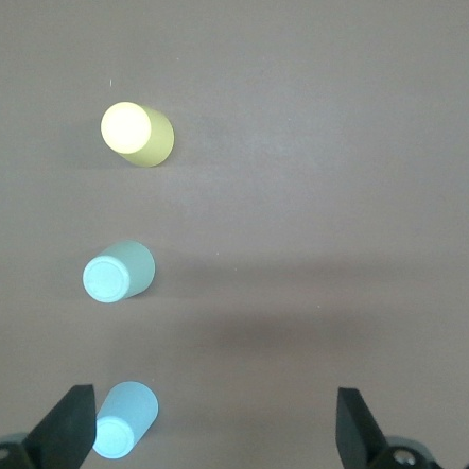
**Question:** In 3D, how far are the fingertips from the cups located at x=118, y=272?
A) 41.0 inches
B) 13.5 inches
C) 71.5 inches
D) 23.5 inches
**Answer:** B)

